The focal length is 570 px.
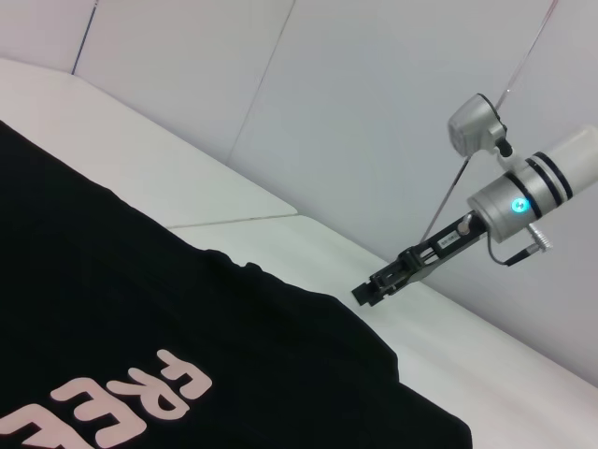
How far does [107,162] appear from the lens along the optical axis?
0.73 m

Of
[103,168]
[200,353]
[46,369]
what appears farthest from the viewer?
[103,168]

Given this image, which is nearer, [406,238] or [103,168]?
[103,168]

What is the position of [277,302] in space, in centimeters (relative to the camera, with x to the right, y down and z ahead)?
(-1.5, 7.3, 55.8)

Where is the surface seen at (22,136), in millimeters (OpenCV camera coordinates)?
(-312, -106, 665)

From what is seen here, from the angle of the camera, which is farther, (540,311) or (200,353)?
(540,311)

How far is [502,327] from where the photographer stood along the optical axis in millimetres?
852

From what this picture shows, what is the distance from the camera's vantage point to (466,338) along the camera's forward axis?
2.424 feet

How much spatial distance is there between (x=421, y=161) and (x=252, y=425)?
0.60 metres

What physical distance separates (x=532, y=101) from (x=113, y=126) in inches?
24.64

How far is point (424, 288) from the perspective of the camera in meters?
0.86

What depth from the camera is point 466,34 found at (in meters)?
0.83

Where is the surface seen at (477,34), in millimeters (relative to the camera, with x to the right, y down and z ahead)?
(267, -280, 829)

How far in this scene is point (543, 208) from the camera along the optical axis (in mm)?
520

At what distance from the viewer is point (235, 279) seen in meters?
0.56

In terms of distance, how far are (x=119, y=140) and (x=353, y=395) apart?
0.55 meters

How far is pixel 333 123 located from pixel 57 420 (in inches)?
27.84

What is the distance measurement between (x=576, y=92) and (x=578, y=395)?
1.326ft

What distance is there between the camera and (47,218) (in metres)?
0.51

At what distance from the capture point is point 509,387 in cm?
64.4

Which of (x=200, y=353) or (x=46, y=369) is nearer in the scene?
(x=46, y=369)

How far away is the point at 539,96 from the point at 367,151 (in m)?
0.26

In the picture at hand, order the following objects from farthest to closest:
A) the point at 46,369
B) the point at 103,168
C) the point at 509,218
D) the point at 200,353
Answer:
the point at 103,168, the point at 509,218, the point at 200,353, the point at 46,369
